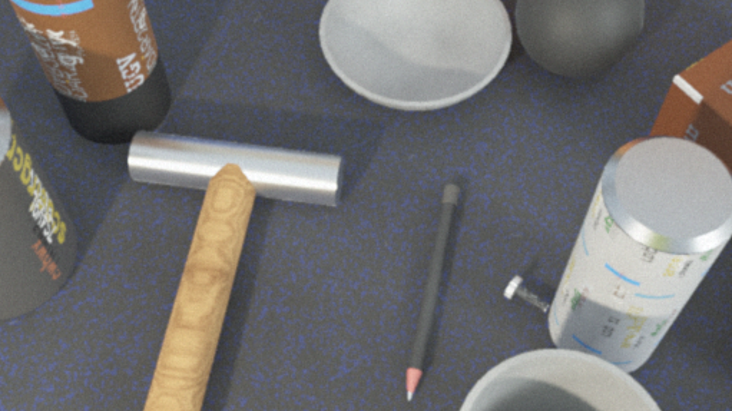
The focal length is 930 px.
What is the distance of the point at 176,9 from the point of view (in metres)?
0.573

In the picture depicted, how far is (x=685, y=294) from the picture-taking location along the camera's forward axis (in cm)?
37.2

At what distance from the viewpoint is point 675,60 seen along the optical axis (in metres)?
0.549

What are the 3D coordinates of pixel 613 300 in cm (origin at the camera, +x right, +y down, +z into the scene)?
(10.2, 3.9, 37.9)

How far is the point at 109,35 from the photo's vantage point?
1.485 ft

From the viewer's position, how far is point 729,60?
0.459 m

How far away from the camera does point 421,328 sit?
0.453 metres

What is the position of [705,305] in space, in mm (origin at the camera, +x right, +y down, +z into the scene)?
(173, 51, 466)

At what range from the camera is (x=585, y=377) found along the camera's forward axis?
14.51 inches

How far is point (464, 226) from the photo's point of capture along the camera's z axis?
49.2 cm

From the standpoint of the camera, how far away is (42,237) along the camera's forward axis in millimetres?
437

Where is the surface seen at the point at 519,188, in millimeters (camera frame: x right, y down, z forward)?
(84, -9, 504)
